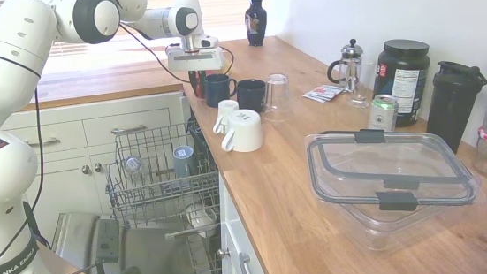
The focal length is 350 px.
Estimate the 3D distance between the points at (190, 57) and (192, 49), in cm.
4.7
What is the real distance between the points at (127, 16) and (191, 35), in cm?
31.9
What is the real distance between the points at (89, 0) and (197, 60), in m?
0.551
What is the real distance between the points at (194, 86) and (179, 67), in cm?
8.3
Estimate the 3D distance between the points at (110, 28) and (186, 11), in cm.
39.1
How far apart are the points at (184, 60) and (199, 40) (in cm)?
10.2
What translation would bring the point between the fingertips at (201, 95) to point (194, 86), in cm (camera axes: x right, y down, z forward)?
-2.1, -3.1, -1.7
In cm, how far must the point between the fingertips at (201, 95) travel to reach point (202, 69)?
10.0
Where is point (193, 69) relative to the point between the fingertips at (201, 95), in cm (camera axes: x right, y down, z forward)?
-2.7, -8.7, -4.4
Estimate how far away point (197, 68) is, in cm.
117.5
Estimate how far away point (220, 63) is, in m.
1.136
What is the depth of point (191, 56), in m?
1.170
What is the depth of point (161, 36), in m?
1.071
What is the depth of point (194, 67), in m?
1.178
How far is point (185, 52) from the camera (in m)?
1.166
